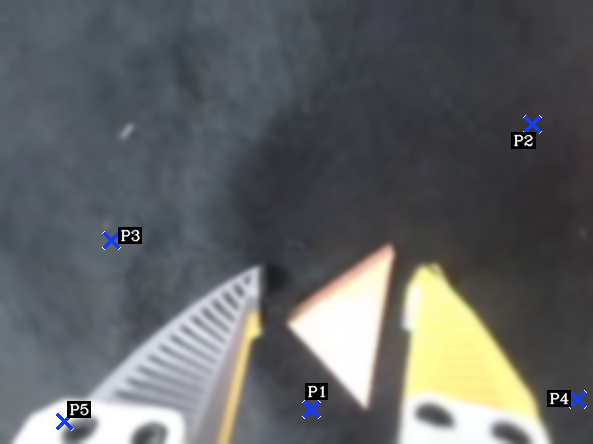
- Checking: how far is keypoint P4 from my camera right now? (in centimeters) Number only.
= 12.8
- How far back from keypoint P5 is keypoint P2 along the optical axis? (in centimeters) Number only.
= 2.9
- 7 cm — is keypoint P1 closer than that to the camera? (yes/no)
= No.
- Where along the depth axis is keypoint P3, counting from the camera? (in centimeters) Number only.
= 11.3
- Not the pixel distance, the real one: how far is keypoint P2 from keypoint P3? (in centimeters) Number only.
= 10.9
